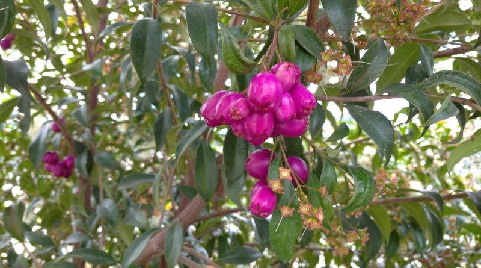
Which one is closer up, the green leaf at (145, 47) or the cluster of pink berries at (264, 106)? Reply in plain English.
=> Of the green leaf at (145, 47) and the cluster of pink berries at (264, 106), nearest the camera position is the cluster of pink berries.
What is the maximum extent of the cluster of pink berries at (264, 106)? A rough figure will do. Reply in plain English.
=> The maximum extent of the cluster of pink berries at (264, 106) is roughly 58 mm.
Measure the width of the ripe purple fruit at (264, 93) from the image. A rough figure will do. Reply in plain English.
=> The width across the ripe purple fruit at (264, 93) works out to 18 mm.
